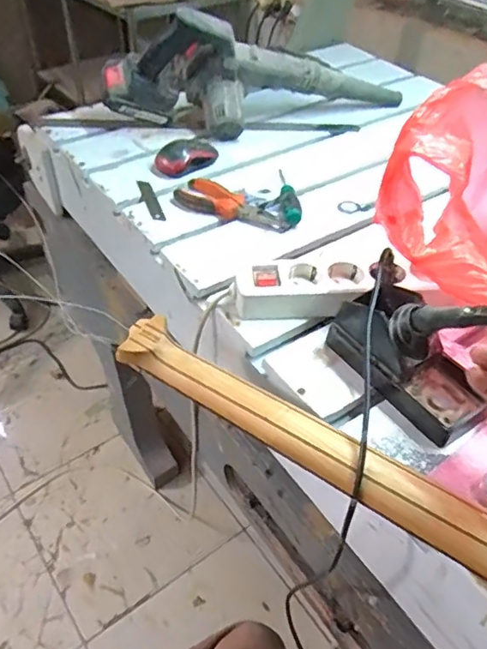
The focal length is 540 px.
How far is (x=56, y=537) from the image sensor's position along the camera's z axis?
1.193 meters

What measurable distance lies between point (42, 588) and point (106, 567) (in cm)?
13.7

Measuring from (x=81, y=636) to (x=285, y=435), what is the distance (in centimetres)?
88.8

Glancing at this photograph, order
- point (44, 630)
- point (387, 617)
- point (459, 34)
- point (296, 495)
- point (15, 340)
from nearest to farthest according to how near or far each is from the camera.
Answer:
point (387, 617)
point (296, 495)
point (44, 630)
point (459, 34)
point (15, 340)

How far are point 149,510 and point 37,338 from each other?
668mm

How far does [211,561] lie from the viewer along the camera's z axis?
1182 millimetres

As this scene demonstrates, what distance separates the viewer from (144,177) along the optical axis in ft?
2.485

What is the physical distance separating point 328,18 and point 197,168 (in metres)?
0.600

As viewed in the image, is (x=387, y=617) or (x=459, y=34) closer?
(x=387, y=617)

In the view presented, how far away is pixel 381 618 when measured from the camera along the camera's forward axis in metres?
0.514

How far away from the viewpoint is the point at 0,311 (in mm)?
1629

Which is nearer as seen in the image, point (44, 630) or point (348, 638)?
point (348, 638)

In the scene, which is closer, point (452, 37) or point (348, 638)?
point (348, 638)

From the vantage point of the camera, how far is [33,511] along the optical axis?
1.232 m

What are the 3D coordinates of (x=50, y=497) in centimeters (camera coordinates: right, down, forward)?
(-45.9, 41.1, 125.6)

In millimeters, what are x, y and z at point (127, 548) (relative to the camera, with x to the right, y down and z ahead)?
(-258, 496, 1177)

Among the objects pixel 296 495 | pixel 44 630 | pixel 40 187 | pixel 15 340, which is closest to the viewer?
pixel 296 495

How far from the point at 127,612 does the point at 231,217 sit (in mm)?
863

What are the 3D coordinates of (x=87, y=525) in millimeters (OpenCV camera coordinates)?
(-358, 459, 1214)

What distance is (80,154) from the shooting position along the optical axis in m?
0.799

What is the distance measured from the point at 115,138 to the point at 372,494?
0.671 meters

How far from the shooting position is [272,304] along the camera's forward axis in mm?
560

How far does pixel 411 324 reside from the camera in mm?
469
